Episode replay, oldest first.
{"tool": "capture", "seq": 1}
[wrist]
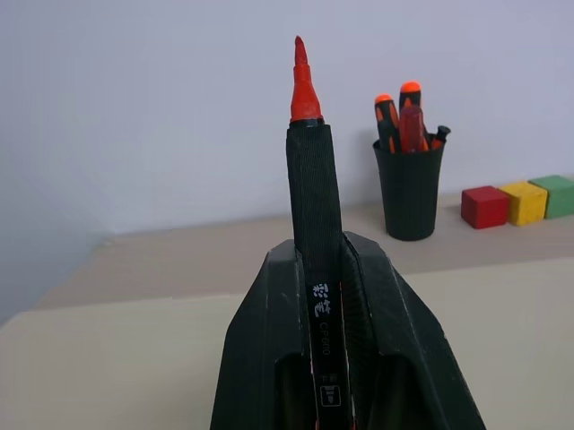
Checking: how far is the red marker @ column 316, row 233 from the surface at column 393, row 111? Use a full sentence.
A straight line from the red marker @ column 316, row 233 to the surface at column 393, row 111 would be 0.39 m long.

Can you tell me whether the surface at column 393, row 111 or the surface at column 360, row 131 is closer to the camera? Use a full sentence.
In this photo, of the surface at column 393, row 111 and the surface at column 360, row 131, the one closer to the camera is the surface at column 393, row 111.

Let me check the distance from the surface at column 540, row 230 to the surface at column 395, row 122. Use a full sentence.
In the real scene, the surface at column 540, row 230 and the surface at column 395, row 122 are separated by 0.22 m, point to point.

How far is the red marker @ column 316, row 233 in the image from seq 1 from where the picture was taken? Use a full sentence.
From the look of it, the red marker @ column 316, row 233 in the image from seq 1 is 0.09 m from the camera.

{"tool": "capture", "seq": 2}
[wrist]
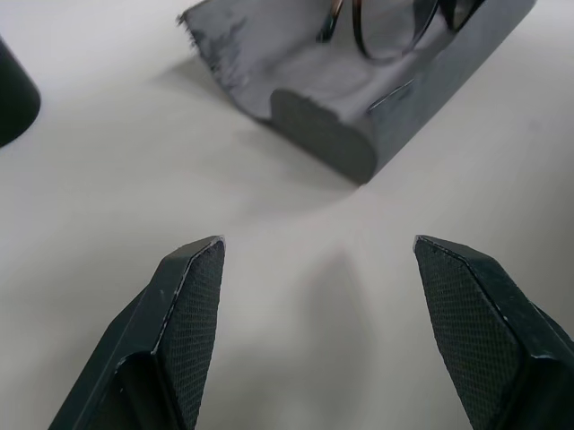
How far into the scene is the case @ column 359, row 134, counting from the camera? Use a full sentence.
The camera is separated from the case @ column 359, row 134 by 0.14 m.

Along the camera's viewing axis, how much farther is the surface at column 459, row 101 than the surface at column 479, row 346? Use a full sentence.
Along the viewing axis, the surface at column 459, row 101 lies beyond the surface at column 479, row 346 by 0.11 m.

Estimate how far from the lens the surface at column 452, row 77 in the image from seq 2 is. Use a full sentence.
Relative to the camera, the surface at column 452, row 77 in the image from seq 2 sits at a depth of 0.16 m.

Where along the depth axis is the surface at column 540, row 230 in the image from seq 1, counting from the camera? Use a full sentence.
In camera coordinates, the surface at column 540, row 230 in the image from seq 1 has a depth of 0.42 m.

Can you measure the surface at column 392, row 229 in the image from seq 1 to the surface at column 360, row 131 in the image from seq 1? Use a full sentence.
From the surface at column 392, row 229 in the image from seq 1 to the surface at column 360, row 131 in the image from seq 1 it is 0.15 m.

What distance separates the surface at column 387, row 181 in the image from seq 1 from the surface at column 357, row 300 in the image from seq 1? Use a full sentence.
The vector from the surface at column 387, row 181 in the image from seq 1 to the surface at column 357, row 300 in the image from seq 1 has a length of 0.38 m.

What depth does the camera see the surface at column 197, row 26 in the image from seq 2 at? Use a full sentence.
From the lens, the surface at column 197, row 26 in the image from seq 2 is about 0.17 m away.

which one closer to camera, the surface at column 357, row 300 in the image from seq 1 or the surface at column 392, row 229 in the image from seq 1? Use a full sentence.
Between the surface at column 357, row 300 in the image from seq 1 and the surface at column 392, row 229 in the image from seq 1, the one closer to the camera is the surface at column 357, row 300 in the image from seq 1.

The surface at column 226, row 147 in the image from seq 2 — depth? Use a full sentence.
Along the camera's viewing axis, the surface at column 226, row 147 in the image from seq 2 is 0.17 m out.

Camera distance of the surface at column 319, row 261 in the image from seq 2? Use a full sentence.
From the lens, the surface at column 319, row 261 in the image from seq 2 is about 0.14 m away.

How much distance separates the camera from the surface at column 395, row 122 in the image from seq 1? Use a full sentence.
The range from the camera to the surface at column 395, row 122 in the image from seq 1 is 0.40 m.

